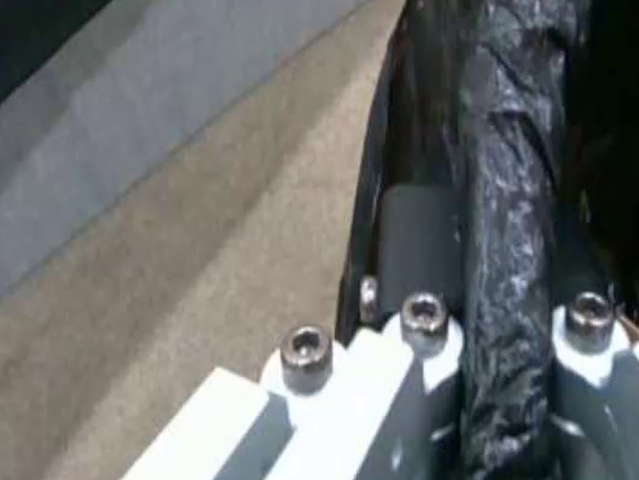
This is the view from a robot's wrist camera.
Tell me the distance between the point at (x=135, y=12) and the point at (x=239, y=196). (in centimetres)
Close to 15.5 cm.
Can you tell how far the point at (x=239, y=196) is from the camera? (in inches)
About 21.9 in.
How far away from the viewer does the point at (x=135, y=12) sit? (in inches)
17.8 in or so.
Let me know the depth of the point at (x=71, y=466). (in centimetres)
Its depth is about 47.7 cm.
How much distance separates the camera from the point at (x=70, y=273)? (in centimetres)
It's about 54.0 cm away.
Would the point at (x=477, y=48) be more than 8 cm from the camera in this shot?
Yep.
